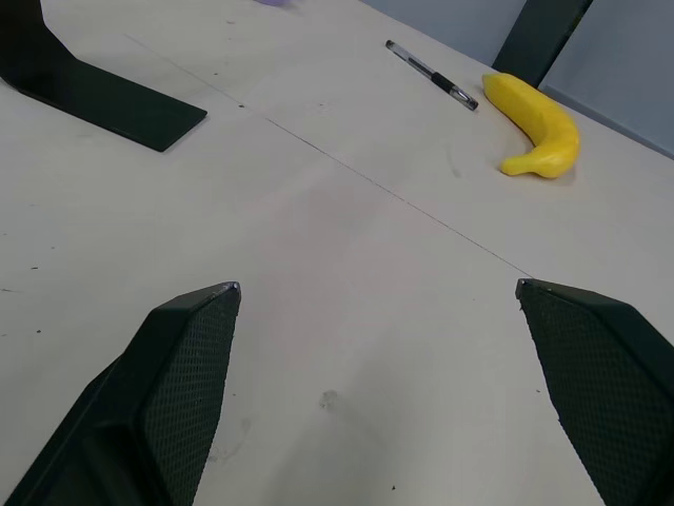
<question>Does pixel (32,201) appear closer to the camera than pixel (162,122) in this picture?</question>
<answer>yes</answer>
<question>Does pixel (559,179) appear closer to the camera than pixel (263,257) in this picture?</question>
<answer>no</answer>
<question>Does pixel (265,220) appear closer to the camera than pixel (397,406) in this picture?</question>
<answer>no</answer>
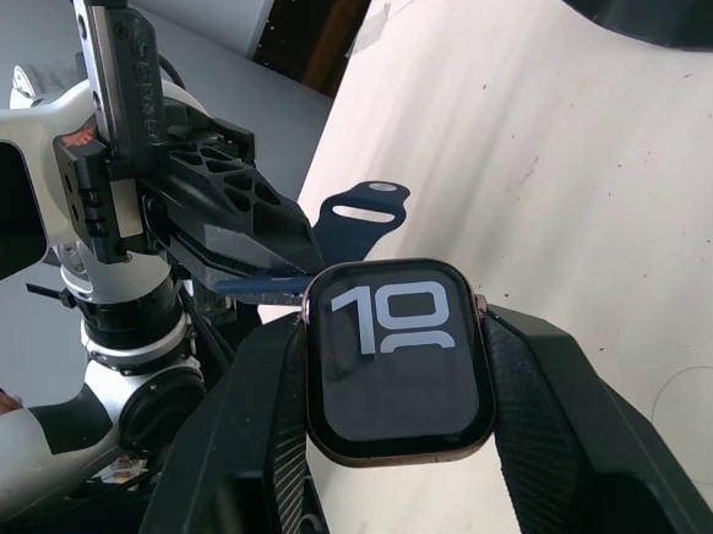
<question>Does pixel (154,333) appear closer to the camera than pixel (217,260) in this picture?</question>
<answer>no</answer>
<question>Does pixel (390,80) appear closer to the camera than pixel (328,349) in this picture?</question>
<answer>no</answer>
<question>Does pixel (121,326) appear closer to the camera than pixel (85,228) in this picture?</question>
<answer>no</answer>
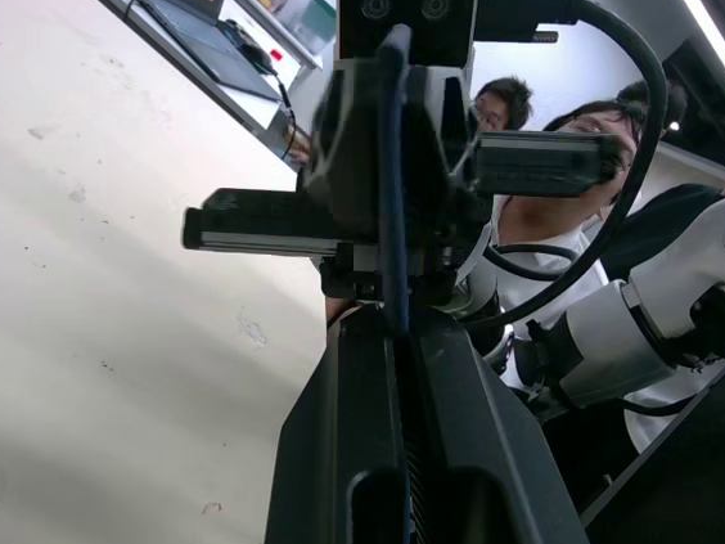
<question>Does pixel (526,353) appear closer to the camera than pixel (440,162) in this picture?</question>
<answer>no</answer>
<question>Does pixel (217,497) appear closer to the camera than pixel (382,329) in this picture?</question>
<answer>no</answer>
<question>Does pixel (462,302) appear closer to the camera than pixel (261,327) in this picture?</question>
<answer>yes</answer>
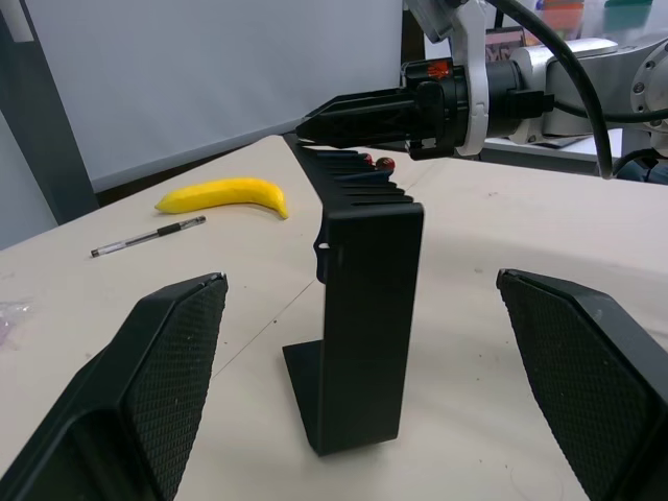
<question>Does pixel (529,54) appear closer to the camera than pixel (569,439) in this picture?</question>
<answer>no</answer>
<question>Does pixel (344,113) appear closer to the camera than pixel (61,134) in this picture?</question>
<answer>yes</answer>
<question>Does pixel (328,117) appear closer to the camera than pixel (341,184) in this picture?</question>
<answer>no</answer>
